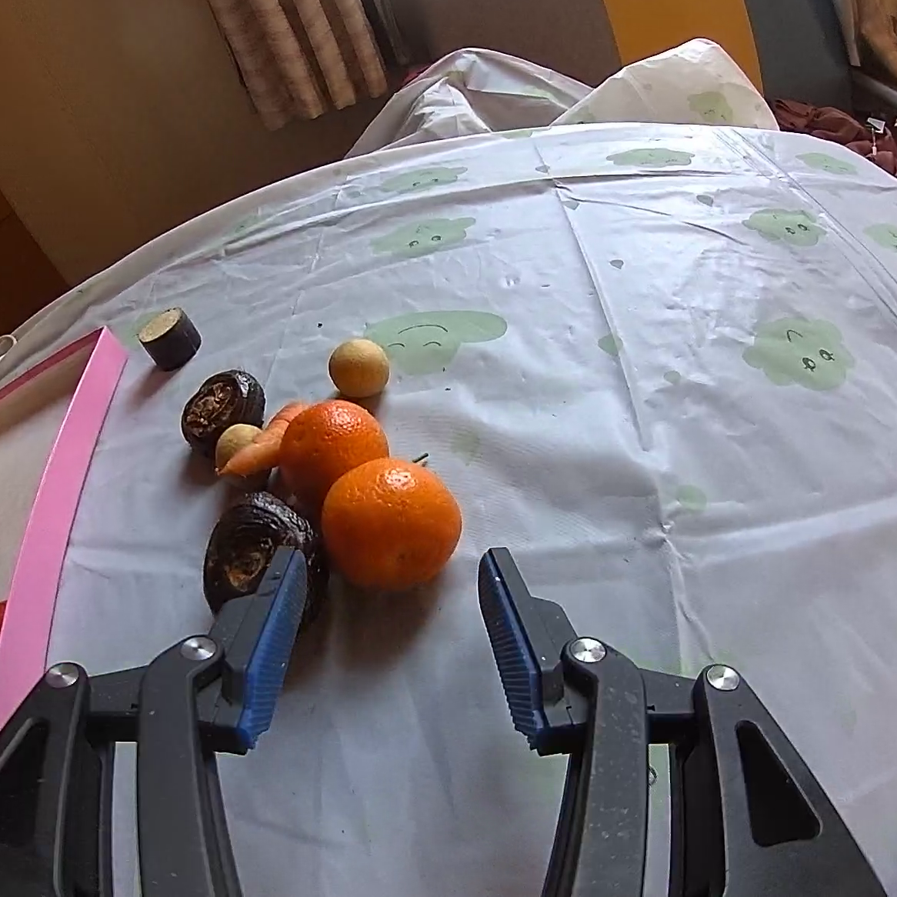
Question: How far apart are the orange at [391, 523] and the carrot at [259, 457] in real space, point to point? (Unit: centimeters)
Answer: 6.4 centimeters

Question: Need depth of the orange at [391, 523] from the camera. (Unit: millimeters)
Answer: 127 millimeters

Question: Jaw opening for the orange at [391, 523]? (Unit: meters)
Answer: 0.040 meters

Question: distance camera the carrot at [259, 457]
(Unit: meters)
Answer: 0.167 meters

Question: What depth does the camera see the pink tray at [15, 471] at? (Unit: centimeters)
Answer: 27.1 centimeters

